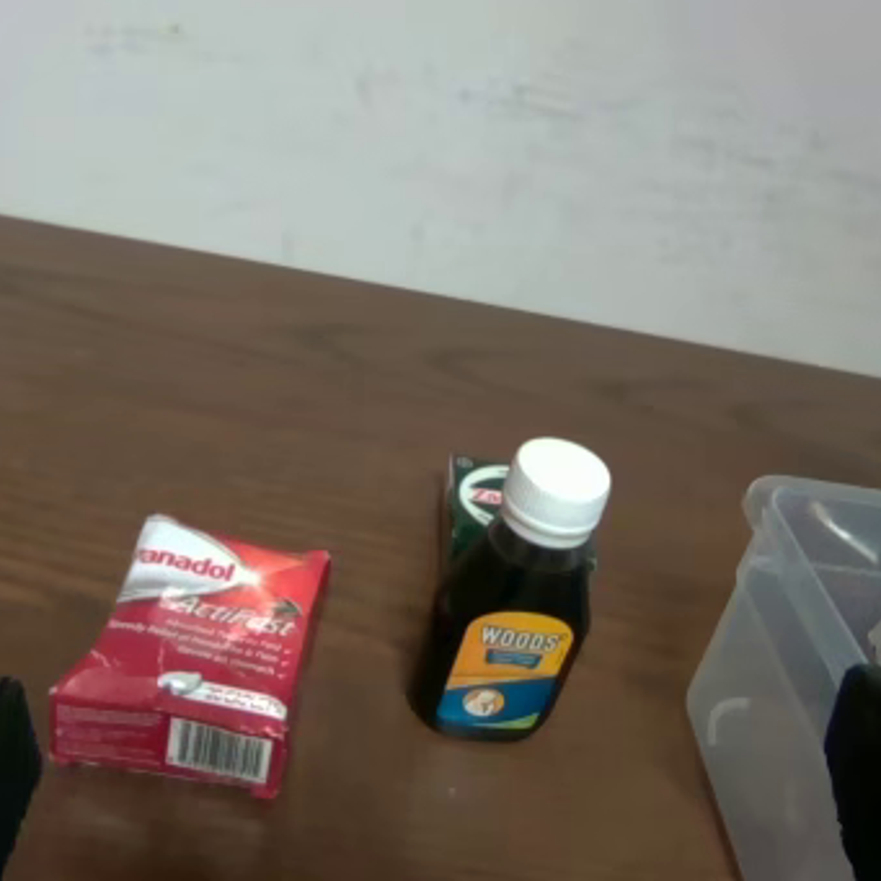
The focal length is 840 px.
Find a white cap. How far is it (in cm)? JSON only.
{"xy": [556, 484], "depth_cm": 24.5}
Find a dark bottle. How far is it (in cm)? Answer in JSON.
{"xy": [512, 598], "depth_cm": 25.8}
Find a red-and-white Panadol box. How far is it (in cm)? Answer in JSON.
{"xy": [174, 698], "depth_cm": 24.5}
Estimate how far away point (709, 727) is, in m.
0.31
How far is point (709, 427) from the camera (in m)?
0.53
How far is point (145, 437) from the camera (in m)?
0.41
